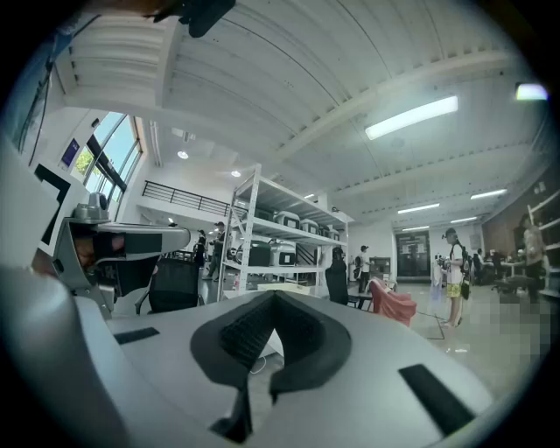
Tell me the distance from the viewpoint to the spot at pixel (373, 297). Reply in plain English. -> It's 1.46 m away.
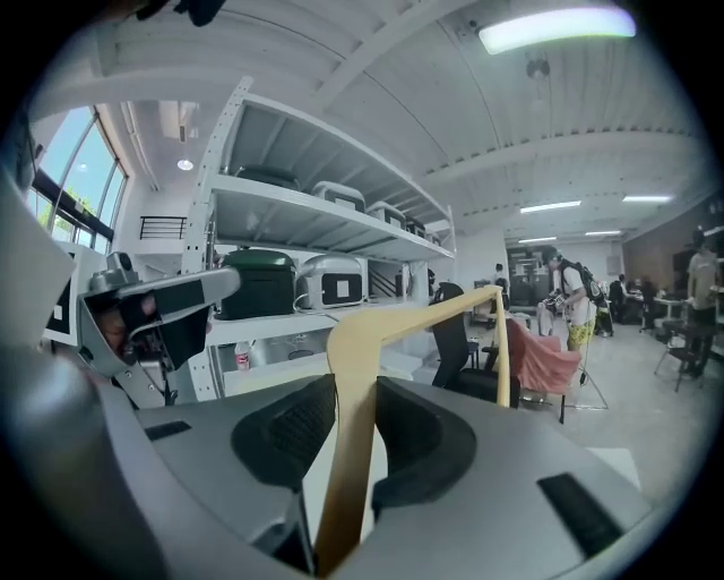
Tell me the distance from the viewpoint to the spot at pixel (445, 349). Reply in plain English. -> It's 0.98 m away.
